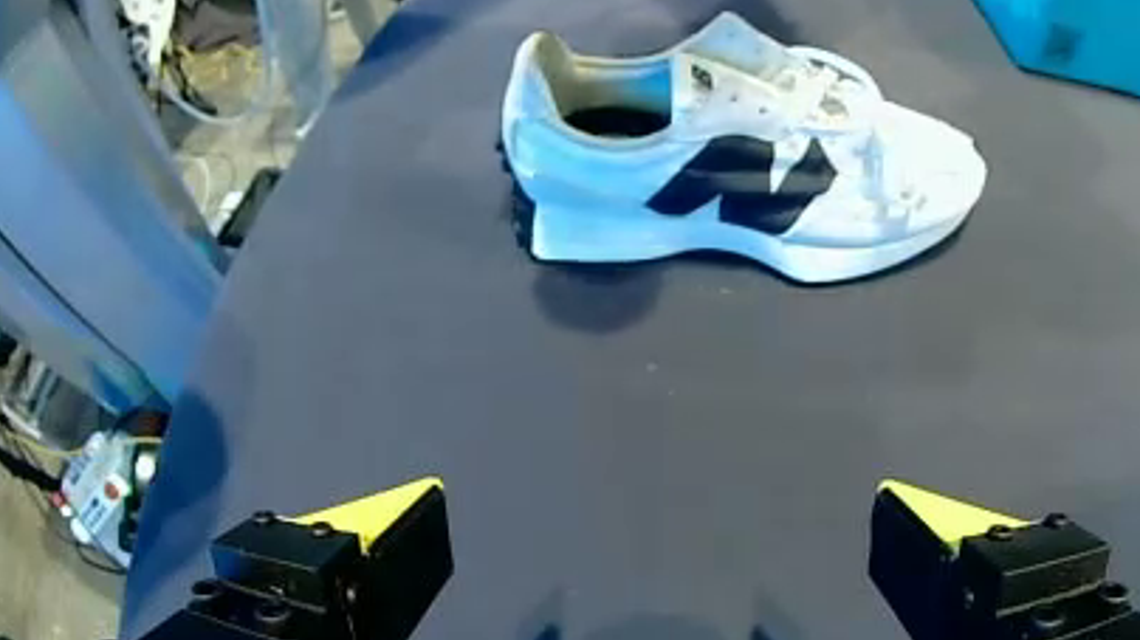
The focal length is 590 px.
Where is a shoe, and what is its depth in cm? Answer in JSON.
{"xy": [757, 148], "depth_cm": 29.0}
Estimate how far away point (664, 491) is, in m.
0.269
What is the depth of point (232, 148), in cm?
160.5
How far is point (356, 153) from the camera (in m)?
0.412
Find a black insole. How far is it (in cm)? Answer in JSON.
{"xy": [608, 119], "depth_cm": 34.2}
